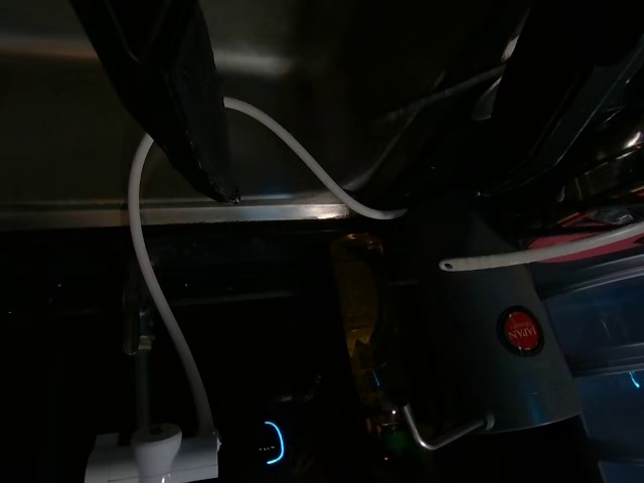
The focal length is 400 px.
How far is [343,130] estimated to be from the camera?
447 mm

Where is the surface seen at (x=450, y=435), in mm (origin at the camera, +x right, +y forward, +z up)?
(106, 328, -156)

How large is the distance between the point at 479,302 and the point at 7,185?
0.47 meters

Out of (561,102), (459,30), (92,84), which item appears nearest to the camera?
(561,102)

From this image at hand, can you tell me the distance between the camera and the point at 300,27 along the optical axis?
1.487 ft

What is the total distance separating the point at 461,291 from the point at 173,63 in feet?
1.25

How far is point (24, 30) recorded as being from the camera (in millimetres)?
404

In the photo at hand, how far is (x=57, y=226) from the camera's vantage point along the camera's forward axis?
0.41 metres

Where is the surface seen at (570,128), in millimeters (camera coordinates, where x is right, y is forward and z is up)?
(46, 74, 22)

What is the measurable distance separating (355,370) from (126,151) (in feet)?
1.18

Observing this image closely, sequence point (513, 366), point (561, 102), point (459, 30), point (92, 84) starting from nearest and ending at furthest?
point (561, 102)
point (459, 30)
point (513, 366)
point (92, 84)

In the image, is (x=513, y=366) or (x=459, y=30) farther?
(x=513, y=366)

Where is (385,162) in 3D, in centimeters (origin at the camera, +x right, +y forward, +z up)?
(6.7, 41.7, 8.9)

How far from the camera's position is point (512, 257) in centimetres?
38.1

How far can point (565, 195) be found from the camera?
330 millimetres

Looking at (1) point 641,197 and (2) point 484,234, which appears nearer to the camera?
(1) point 641,197

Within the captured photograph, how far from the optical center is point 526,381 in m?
0.36

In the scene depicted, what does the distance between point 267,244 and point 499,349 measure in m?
0.29

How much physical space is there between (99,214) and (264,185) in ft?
0.58

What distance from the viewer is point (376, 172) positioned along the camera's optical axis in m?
0.43

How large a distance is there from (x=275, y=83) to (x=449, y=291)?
31.8cm

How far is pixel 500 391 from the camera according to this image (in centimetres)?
36.4
